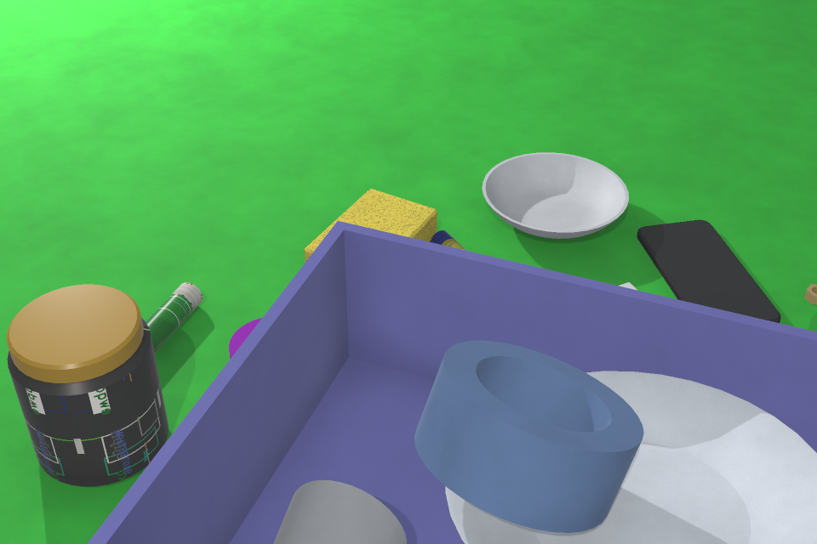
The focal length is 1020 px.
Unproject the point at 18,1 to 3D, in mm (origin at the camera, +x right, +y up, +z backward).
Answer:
(-491, 341, -1289)

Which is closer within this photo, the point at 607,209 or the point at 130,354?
the point at 130,354

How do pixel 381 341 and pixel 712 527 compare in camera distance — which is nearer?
pixel 712 527

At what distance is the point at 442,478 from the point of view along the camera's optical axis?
516 mm

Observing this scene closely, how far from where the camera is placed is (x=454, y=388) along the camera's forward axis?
51.3cm

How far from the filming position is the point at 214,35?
1.214 m

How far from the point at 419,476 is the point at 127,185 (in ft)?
1.459

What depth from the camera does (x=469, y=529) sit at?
527 millimetres

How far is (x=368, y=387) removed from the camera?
29.16 inches

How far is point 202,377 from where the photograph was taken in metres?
0.752

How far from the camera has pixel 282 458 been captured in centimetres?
68.5

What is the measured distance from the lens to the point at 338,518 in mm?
560

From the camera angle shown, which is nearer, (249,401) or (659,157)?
(249,401)

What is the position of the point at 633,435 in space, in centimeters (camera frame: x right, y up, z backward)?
(11.6, -8.4, -52.7)

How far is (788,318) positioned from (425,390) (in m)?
0.301

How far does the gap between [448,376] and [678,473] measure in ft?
0.528

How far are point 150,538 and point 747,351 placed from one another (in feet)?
1.207
